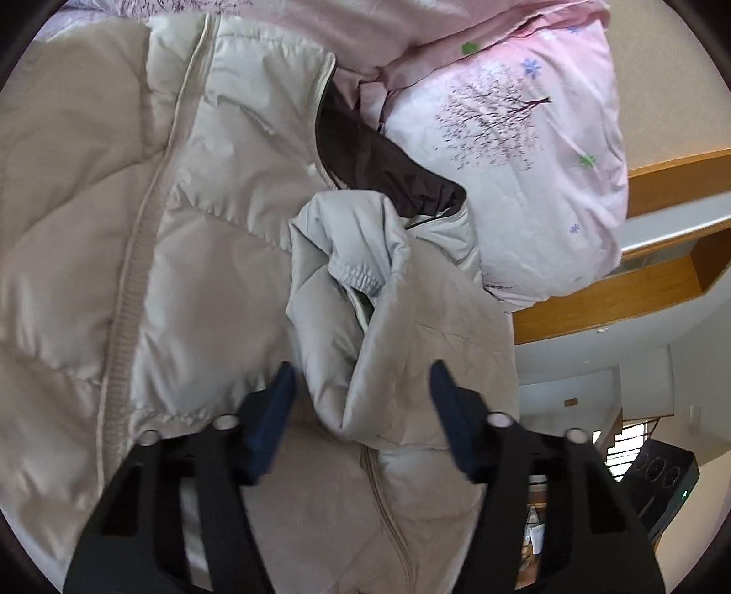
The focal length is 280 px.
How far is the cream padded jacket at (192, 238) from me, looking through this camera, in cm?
10.6
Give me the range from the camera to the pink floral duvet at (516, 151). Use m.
0.240
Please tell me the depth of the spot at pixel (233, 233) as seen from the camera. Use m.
0.125
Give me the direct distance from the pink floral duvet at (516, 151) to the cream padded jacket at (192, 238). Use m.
0.306
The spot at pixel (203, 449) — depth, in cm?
6.1
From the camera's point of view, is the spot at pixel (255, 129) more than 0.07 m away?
yes
